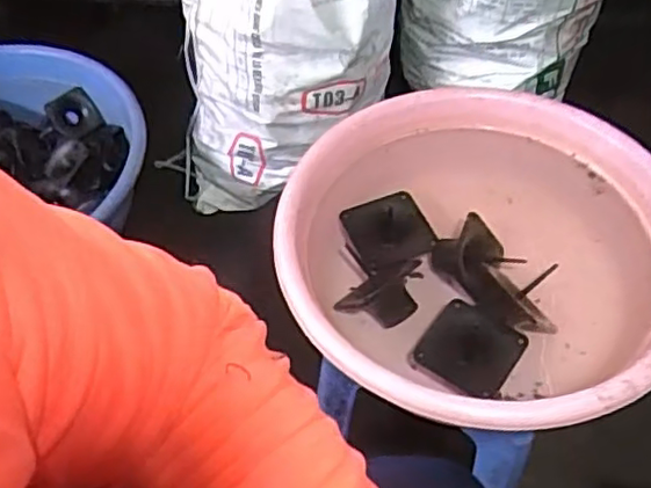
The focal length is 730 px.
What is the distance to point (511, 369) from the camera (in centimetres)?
75.8

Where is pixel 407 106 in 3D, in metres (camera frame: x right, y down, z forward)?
(0.100, -0.167, 0.885)

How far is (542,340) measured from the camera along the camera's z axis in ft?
2.531

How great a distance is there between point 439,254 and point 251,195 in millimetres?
738

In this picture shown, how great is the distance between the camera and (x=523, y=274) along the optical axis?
839 mm

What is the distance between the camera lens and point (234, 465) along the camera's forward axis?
0.866 ft

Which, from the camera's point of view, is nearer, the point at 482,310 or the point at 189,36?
the point at 482,310

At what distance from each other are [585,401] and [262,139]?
2.916 feet

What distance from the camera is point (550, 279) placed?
0.823 meters

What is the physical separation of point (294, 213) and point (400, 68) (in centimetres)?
92.3

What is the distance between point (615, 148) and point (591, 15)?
73.8 cm

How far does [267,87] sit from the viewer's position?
4.287 feet

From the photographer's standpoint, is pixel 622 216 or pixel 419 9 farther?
pixel 419 9

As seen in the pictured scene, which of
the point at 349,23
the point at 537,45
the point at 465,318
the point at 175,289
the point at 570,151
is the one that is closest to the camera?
the point at 175,289

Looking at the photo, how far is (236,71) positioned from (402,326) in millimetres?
718

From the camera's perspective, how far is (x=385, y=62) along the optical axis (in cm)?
140.0

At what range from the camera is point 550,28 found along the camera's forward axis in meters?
1.400

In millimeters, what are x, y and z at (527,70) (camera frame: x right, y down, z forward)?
(407, -351, 1475)

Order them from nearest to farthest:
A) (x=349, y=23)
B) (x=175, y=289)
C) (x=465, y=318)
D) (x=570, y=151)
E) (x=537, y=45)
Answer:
(x=175, y=289), (x=465, y=318), (x=570, y=151), (x=349, y=23), (x=537, y=45)

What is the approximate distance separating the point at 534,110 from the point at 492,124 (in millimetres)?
51

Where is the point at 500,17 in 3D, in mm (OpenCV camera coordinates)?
(332, -429, 1386)

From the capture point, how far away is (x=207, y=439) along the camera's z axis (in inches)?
10.62

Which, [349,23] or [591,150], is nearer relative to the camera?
[591,150]
